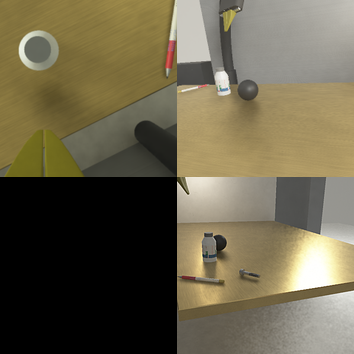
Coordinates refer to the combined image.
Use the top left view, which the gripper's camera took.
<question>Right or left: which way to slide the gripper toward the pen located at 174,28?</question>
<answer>right</answer>
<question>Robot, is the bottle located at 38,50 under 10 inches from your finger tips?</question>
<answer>yep</answer>
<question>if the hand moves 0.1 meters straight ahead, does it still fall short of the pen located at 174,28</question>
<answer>yep</answer>
